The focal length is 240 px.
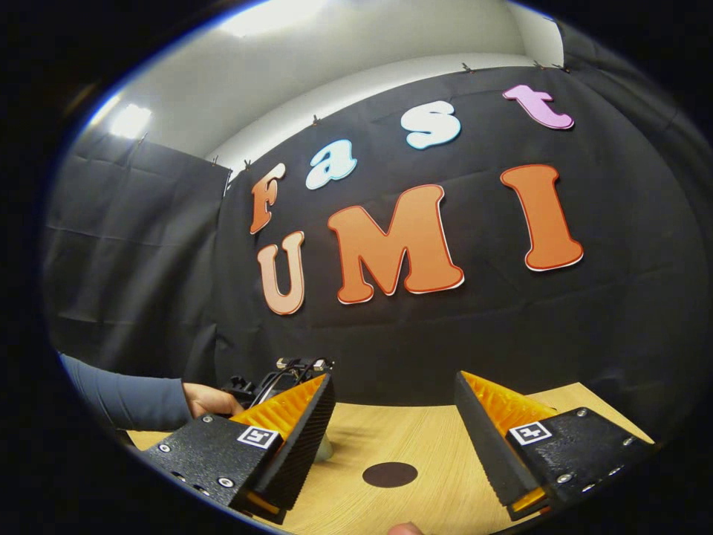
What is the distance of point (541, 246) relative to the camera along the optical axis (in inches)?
15.48

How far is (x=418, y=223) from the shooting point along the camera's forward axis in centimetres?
55.7

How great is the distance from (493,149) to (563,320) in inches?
19.91

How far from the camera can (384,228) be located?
607 mm

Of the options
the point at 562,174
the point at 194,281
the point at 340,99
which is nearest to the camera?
the point at 562,174

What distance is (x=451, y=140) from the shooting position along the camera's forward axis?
1.767 feet

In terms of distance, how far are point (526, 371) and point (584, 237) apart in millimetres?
375

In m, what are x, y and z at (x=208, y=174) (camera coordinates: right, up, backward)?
(-0.893, 0.607, -1.098)

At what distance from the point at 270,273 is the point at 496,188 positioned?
81.8 cm

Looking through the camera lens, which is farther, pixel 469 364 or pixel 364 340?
pixel 364 340

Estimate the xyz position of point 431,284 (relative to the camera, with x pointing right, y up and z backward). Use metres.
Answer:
(0.172, -0.043, -0.525)

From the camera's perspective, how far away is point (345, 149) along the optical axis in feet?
2.496

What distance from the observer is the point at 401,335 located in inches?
22.26

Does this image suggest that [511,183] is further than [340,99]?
No

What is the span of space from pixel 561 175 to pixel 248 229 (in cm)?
118.8

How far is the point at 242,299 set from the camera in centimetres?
96.8

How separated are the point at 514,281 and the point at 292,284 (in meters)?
0.672

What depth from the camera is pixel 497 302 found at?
1.457ft

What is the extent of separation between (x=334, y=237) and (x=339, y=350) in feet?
1.245

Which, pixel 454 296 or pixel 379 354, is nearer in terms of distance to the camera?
pixel 454 296

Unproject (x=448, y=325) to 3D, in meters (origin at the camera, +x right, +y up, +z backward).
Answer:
(0.209, -0.153, -0.502)

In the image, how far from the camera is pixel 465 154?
1.681ft

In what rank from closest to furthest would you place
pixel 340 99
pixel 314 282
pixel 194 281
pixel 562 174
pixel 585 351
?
1. pixel 585 351
2. pixel 562 174
3. pixel 314 282
4. pixel 194 281
5. pixel 340 99
